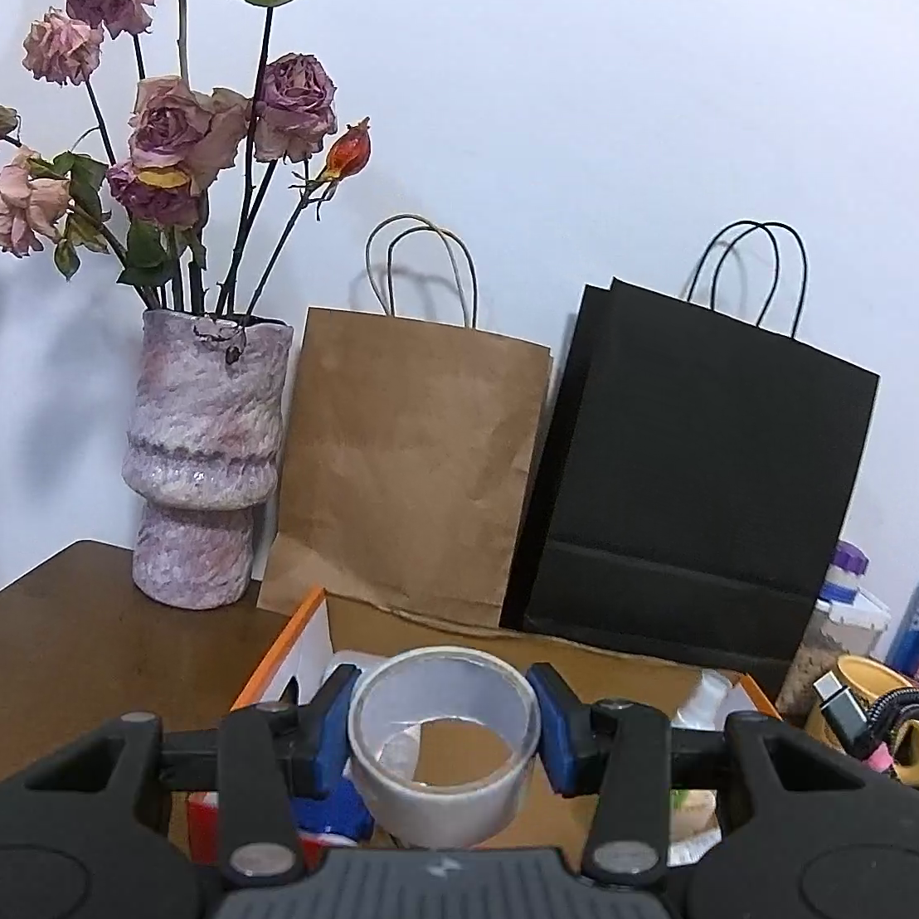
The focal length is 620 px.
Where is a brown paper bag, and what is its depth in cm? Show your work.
Position in the image: (410, 438)
Opposite edges: (292, 403), (532, 451)
Size in the image = √((532 - 292)² + (451 - 403)²) = 245 px
Physical size ≈ 20.4 cm
Distance from the camera = focal length · physical size / size in the image = 620 · 20.4 / 245 = 51.6 cm
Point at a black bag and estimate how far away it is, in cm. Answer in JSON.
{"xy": [705, 442], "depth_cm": 43.5}
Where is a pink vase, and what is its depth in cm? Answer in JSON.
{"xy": [207, 415], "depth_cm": 42.6}
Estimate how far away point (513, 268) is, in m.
0.506
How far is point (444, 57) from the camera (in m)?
0.446
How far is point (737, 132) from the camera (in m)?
0.454
